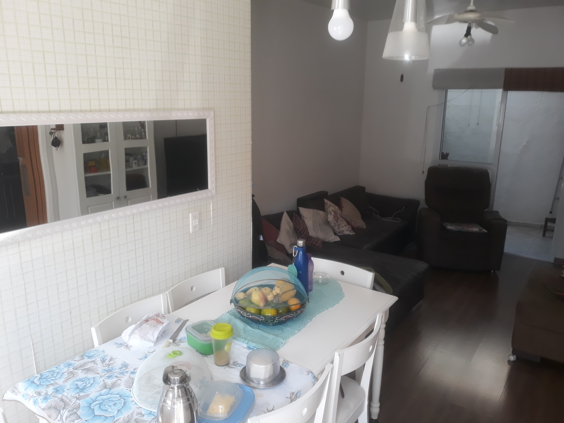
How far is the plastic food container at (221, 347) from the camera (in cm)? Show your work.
Edge pixels: (221, 322), (221, 365)
True span ~ 17.5 cm
Span in pixels = 365 - 322 = 43 px
Focal length ~ 440 px
Distance = focal length * true span / span in pixels = 440 * 17.5 / 43 = 179.1 cm
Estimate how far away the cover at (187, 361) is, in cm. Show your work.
Edge pixels: (133, 383), (212, 382)
True span ~ 29.4 cm
Span in pixels = sqrt((212 - 133)**2 + (383 - 382)**2) = 79 px
Distance = focal length * true span / span in pixels = 440 * 29.4 / 79 = 163.7 cm
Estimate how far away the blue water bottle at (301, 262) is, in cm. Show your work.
Edge pixels: (305, 240), (307, 293)
True span ~ 29.3 cm
Span in pixels = sqrt((307 - 305)**2 + (293 - 240)**2) = 53 px
Distance = focal length * true span / span in pixels = 440 * 29.3 / 53 = 243.2 cm
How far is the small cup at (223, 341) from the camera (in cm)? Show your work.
Edge pixels: (221, 322), (221, 366)
True span ~ 17.5 cm
Span in pixels = 366 - 322 = 44 px
Distance = focal length * true span / span in pixels = 440 * 17.5 / 44 = 175.0 cm
